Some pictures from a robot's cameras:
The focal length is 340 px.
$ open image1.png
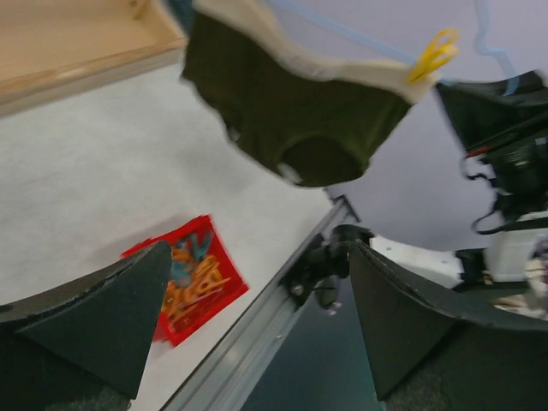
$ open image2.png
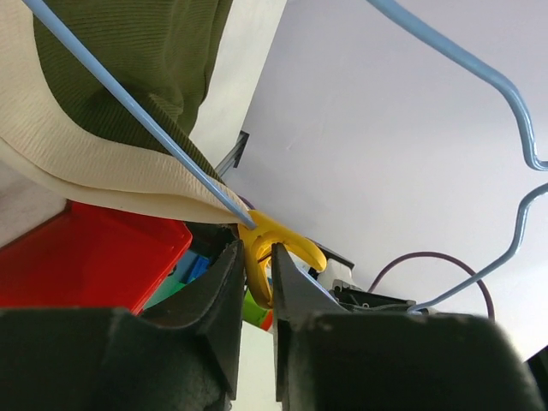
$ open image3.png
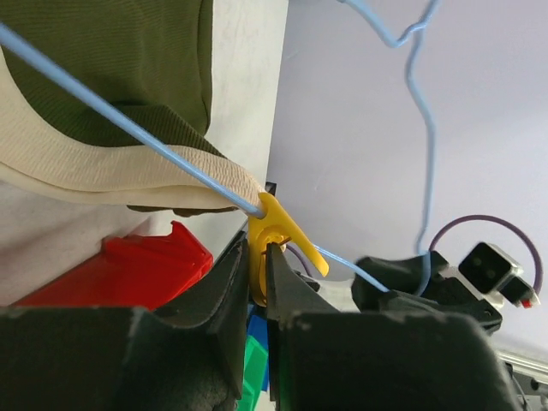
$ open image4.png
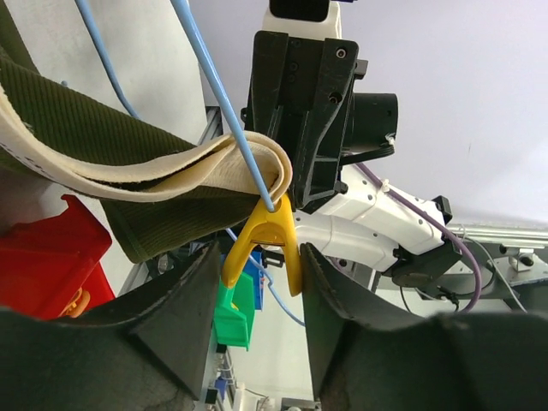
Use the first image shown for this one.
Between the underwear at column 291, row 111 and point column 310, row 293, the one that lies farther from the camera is point column 310, row 293.
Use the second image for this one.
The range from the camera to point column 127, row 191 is 15.1 cm.
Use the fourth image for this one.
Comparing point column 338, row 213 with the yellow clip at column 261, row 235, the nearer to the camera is the yellow clip at column 261, row 235.
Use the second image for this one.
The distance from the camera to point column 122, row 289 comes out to 17.4 cm.
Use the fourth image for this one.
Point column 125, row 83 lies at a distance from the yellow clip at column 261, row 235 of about 28.4 cm.
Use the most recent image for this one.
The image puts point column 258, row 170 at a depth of 14.0 cm.
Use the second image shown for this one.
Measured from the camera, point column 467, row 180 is 69.5 cm away.
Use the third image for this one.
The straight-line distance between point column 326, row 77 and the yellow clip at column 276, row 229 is 58.9 cm.
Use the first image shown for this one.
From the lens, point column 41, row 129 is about 43.3 cm away.
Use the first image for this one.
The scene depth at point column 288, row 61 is 32.7 cm.
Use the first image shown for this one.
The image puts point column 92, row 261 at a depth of 41.7 cm.
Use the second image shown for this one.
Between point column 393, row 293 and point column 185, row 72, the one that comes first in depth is point column 185, row 72.
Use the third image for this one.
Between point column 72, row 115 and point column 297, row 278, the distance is 14.5 cm.
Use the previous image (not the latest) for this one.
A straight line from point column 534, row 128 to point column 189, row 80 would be 64.4 cm long.
